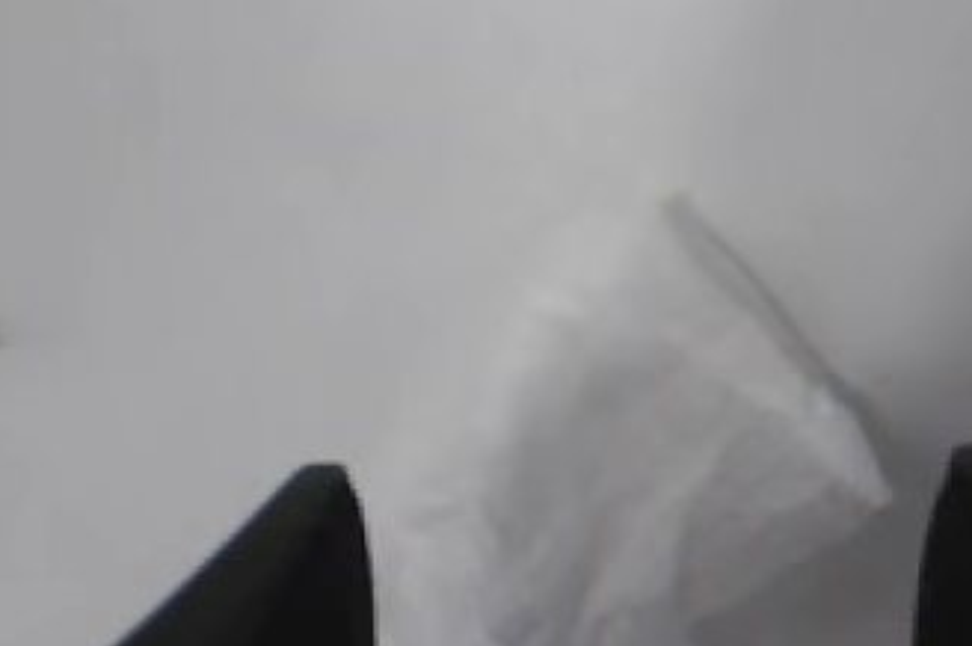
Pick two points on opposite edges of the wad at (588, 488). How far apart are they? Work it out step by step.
Actual size: about 4.7 cm
Endpoints: (448, 379), (735, 604)
Size in the image = sqrt((735 - 448)^2 + (604 - 379)^2) = 365 px
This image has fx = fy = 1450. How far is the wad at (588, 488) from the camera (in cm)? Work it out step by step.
Depth = focal length * actual size / size in the image = 1450 * 4.7 / 365 = 18.7 cm
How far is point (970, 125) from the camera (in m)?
0.167
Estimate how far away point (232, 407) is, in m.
0.192
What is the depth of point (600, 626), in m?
0.188
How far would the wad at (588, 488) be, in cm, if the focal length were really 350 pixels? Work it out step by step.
Depth = focal length * actual size / size in the image = 350 * 4.7 / 365 = 4.5 cm
